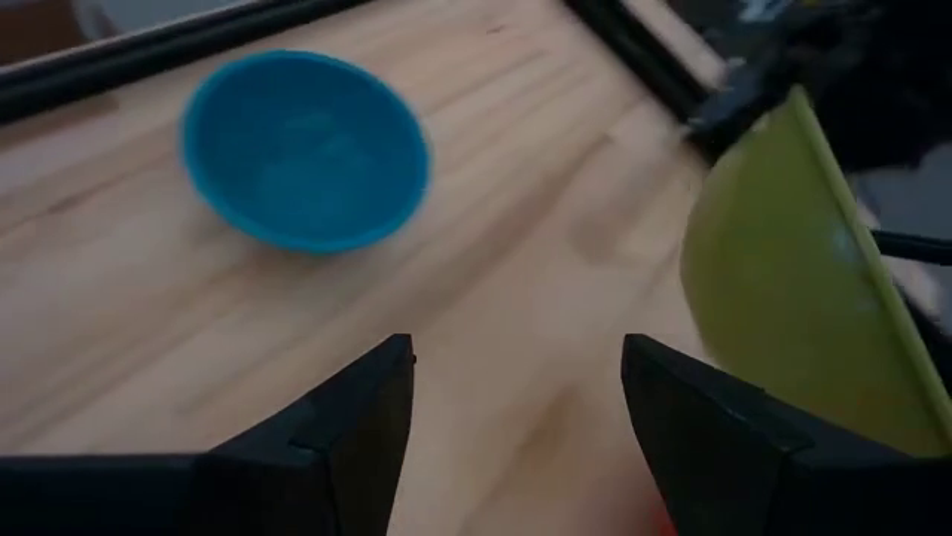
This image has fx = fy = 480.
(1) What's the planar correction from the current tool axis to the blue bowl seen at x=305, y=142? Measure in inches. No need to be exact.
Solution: left by 6, up by 1
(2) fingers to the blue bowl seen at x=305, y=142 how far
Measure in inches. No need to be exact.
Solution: 12
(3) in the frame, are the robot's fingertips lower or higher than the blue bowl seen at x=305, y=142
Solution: lower
